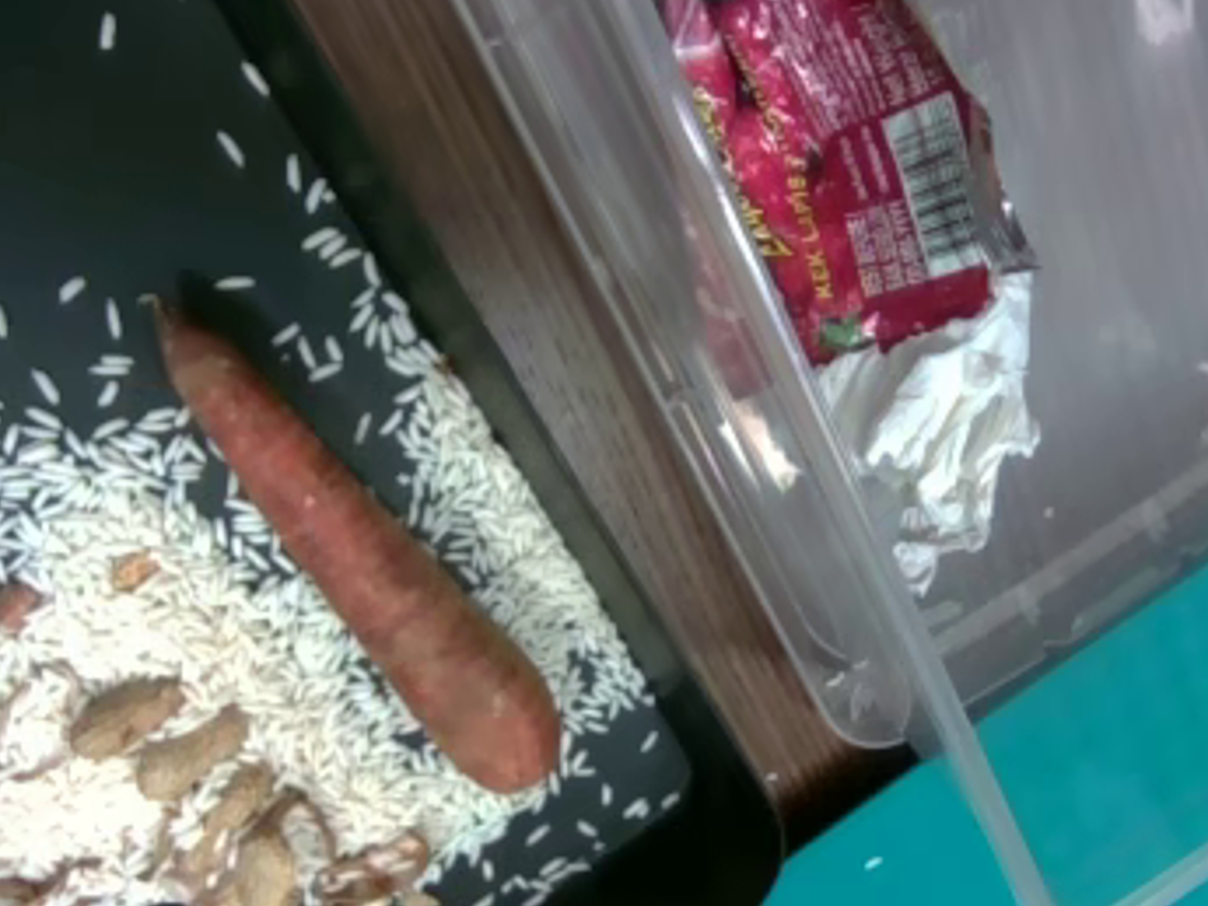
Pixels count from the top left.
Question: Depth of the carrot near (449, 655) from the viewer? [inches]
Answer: The camera is 10 inches from the carrot near (449, 655).

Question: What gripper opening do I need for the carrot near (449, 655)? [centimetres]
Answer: Best guess: 2 centimetres.

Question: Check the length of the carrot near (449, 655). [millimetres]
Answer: About 123 millimetres, I think.

